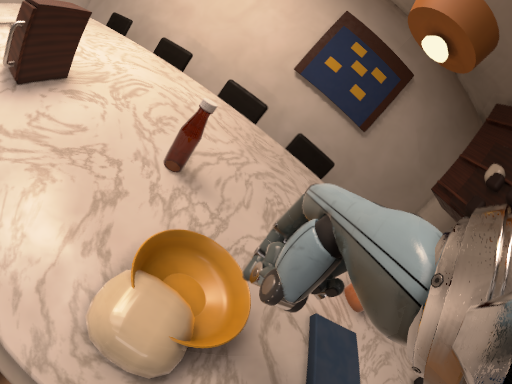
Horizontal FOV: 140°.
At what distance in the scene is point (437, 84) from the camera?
4.315 ft

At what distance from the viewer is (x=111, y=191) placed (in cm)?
30.6

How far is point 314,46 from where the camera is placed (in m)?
1.444

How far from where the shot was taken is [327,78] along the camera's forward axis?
5.058 feet

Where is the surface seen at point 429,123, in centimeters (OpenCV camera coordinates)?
(173.1, -68.3, 150.4)

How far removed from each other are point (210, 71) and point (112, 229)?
192.6 cm

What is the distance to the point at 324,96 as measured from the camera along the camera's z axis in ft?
5.460

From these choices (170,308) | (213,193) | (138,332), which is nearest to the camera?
(138,332)

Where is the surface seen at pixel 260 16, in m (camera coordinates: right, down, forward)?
(0.041, -1.599, 1.438)

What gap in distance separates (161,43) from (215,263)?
193.9 cm

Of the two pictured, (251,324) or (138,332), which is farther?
(251,324)

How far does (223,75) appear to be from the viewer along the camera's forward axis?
174.5cm

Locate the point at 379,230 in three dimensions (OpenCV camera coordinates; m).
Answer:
(0.044, 0.014, 0.064)

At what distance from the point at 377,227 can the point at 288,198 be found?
715 mm

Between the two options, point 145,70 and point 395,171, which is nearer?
point 145,70

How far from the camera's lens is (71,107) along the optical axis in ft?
1.135

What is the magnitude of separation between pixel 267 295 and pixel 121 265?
23.5 centimetres

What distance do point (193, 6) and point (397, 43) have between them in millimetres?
2009

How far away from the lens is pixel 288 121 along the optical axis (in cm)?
182.6

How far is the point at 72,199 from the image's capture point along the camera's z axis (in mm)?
239

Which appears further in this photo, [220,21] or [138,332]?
[220,21]

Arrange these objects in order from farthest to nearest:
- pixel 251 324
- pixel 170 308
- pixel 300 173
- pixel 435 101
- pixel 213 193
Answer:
pixel 435 101
pixel 300 173
pixel 213 193
pixel 251 324
pixel 170 308

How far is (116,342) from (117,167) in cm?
32.2
